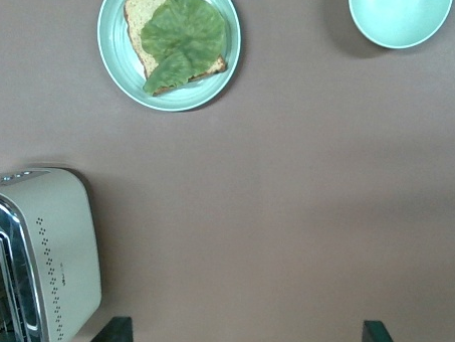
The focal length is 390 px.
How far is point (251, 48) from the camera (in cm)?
56.6
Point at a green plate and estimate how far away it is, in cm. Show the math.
Position in the image: (121, 59)
Endpoints: (97, 35), (240, 35)
Size in pixels = 240 - 97 = 143 px
True size ≈ 20.0 cm
Depth = focal length × true size / size in pixels = 390 × 20.0 / 143 = 54.5 cm
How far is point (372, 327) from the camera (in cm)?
14.1
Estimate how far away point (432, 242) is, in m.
0.630
